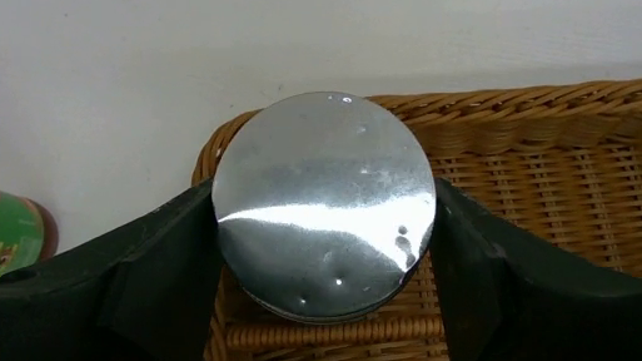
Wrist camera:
How much approach distance remains between the fingertips and the jar located at (3,232)? Round it. Answer: approximately 0.03 m
Is the jar located at (3,232) sitting left or right of the fingertips? Answer: left
